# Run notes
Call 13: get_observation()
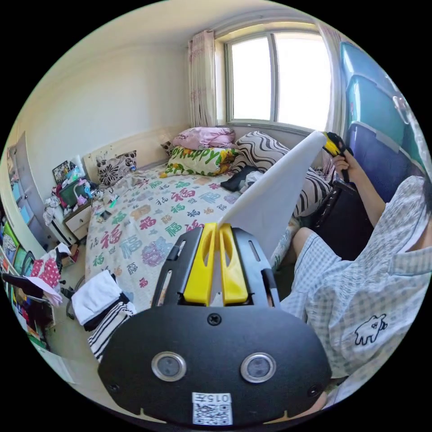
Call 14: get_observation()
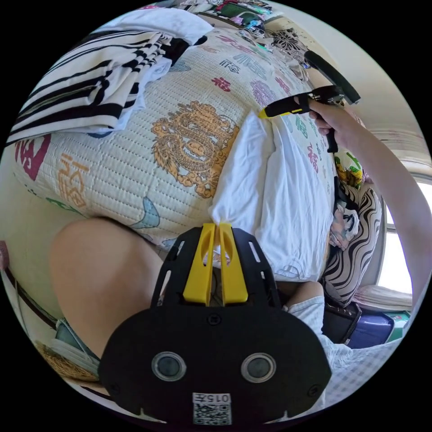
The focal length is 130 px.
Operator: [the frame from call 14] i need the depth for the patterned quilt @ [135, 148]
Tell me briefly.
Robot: I'd say 0.14 meters.
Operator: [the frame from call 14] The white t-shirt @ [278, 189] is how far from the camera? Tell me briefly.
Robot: It's 0.28 meters away.
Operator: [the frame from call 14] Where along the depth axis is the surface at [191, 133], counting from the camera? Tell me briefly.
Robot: I'd estimate 0.20 meters.
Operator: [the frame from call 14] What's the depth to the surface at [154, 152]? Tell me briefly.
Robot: Estimated at 0.16 meters.
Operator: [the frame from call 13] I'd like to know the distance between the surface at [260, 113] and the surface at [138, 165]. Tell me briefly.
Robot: About 2.50 meters apart.
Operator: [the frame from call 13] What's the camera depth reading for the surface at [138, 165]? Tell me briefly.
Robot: I'd estimate 2.14 meters.
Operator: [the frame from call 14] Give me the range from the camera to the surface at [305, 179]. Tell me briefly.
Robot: Close to 0.41 meters.
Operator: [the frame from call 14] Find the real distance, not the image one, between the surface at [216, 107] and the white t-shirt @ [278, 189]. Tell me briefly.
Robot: Around 0.25 meters, point to point.
